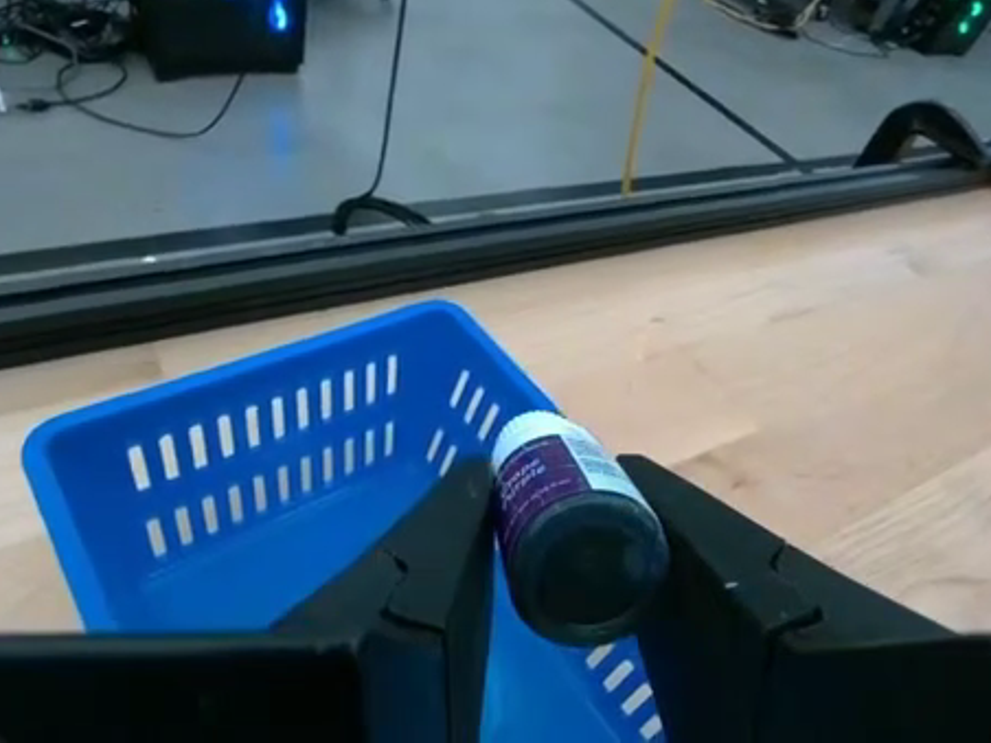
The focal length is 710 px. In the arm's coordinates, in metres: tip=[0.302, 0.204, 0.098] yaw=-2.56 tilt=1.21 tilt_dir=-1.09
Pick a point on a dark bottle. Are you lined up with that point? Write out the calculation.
Dark bottle: at (568, 529)
Going straight down, the gripper lands at: (551, 479)
Error right in the picture ≈ -0.005 m (as if seen from straight overhead; perspective puts the point's pixel right of the landing spot)
Error up in the picture ≈ -0.023 m
Picture right, in the arm's axes = (cos(yaw), sin(yaw)) = (cos(-2.56), sin(-2.56)) = (-0.836, -0.549)
Picture up, in the arm's axes = (-sin(yaw), cos(yaw)) = (0.549, -0.836)
Move = error right × picture right + error up × picture up = -0.005 × (-0.836, -0.549) + (-0.023) × (0.549, -0.836) = (-0.008, 0.022) m
New position = tip + move = (0.302, 0.204) + (-0.008, 0.022) = (0.294, 0.226) m
Distance to move = √((-0.008)² + 0.022²) = 0.023 m
Lined up (within 0.02 m)? 0.023 ≥ 0.02, so no
